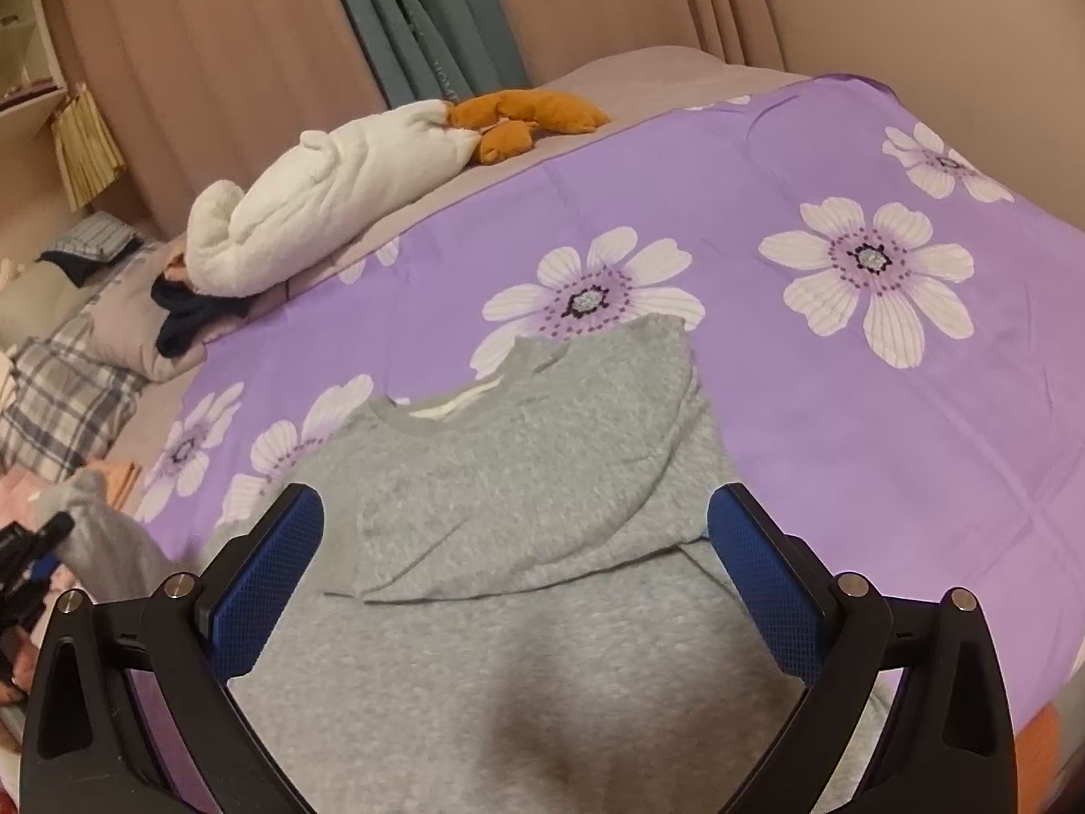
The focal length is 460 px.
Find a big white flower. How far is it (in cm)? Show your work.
Location: (572, 299)
Edge pixels: (484, 317), (681, 272)
Size in pixels = √((681 - 484)² + (317 - 272)²) = 202 px
True size ≈ 21.2 cm
Depth = focal length × true size / size in pixels = 460 × 21.2 / 202 = 48.3 cm
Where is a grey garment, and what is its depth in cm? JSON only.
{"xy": [585, 461], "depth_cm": 29.9}
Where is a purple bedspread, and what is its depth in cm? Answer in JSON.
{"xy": [904, 336], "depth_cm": 26.5}
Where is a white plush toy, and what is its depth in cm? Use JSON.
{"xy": [348, 178], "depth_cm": 64.4}
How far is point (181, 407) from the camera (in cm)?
64.9
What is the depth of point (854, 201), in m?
0.41
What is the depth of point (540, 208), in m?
0.60
